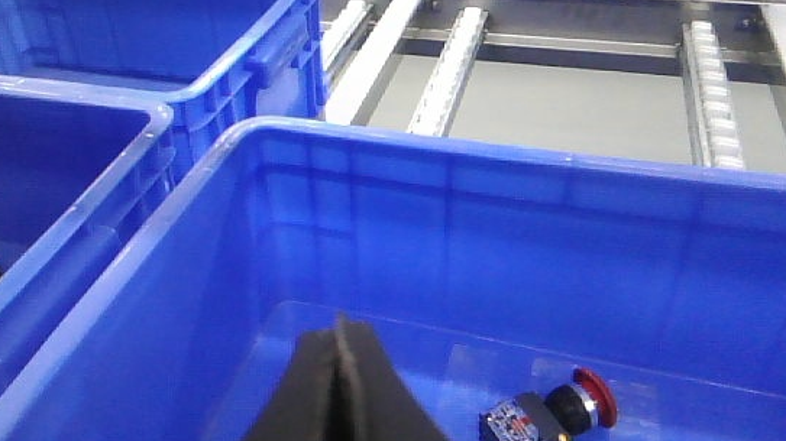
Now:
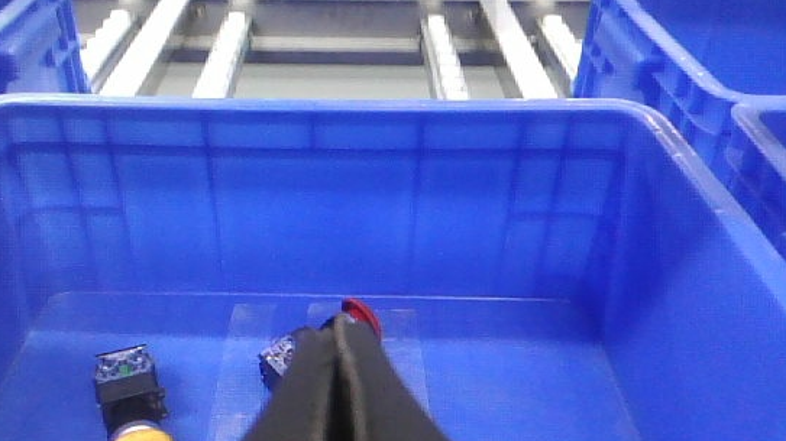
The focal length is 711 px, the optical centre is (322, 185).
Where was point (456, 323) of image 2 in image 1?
[706, 413]
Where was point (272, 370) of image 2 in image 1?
[492, 434]
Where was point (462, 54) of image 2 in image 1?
[730, 67]
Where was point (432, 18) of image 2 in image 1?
[697, 25]
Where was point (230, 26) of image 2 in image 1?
[465, 22]
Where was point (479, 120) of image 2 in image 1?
[777, 200]
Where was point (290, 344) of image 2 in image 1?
[514, 410]
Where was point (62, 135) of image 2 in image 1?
[309, 160]
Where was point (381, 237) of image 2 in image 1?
[628, 305]
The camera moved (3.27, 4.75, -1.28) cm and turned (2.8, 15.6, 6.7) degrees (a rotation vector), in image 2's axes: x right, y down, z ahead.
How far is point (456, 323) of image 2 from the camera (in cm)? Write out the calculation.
Match in image 1: (706, 413)
Lens distortion: small
With the camera's turn undone = (706, 413) rotated by (-2.8, -15.6, -6.7) degrees = (510, 394)
Parallax in y = 394 - 323 = 71 px
Pixels from centre = 394 - 185 = 209 px
Depth = (focal length * move down - pixels from centre * move ahead) / parallax = (711 * 4.75 - 209 * (-1.28)) / 71 = (3377.25 - (-267.52)) / 71 = 3644.77 / 71 = 51.3 cm
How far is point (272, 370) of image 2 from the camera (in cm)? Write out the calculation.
Match in image 1: (492, 434)
Lens distortion: small
With the camera's turn undone = (492, 434) rotated by (-2.8, -15.6, -6.7) degrees = (326, 455)
Parallax in y = 455 - 370 = 85 px
Pixels from centre = 455 - 185 = 270 px
Depth = (focal length * move down - pixels from centre * move ahead) / parallax = (711 * 4.75 - 270 * (-1.28)) / 85 = (3377.25 - (-345.6)) / 85 = 3722.85 / 85 = 43.8 cm
